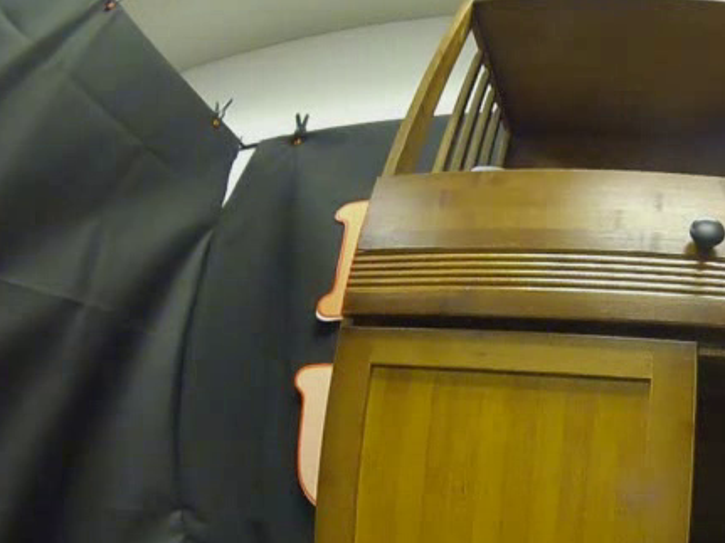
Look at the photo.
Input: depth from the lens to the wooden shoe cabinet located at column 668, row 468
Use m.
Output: 0.282
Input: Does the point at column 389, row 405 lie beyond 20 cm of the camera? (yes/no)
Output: Yes.
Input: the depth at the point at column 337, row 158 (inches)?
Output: 49.3
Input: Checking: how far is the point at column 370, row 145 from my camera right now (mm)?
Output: 1226
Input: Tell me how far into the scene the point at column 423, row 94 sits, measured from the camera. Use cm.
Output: 58.1
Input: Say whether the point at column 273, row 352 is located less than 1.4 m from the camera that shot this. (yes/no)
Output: Yes.
